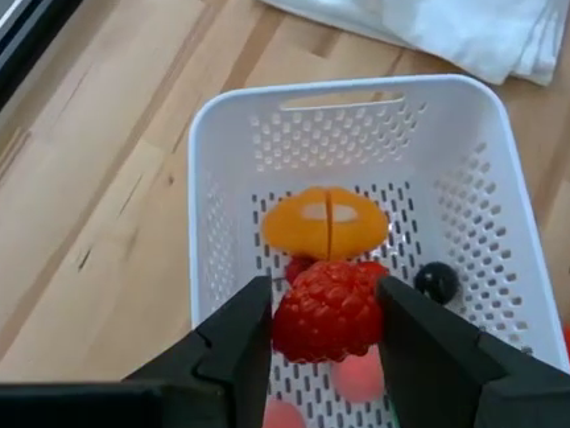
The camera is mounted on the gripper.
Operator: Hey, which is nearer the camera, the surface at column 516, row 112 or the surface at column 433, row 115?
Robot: It's the surface at column 433, row 115.
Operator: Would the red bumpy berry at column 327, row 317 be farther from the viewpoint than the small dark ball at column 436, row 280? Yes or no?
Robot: no
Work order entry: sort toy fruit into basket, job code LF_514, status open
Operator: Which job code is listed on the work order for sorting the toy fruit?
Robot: LF_514
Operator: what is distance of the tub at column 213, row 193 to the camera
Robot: Somewhere near 0.215 metres.
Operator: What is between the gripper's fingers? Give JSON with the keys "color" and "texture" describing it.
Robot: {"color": "red", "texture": "bumpy"}
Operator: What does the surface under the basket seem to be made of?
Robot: It seems to be made of wood.
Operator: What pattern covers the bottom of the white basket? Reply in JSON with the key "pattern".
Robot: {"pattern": "rows of small slots"}
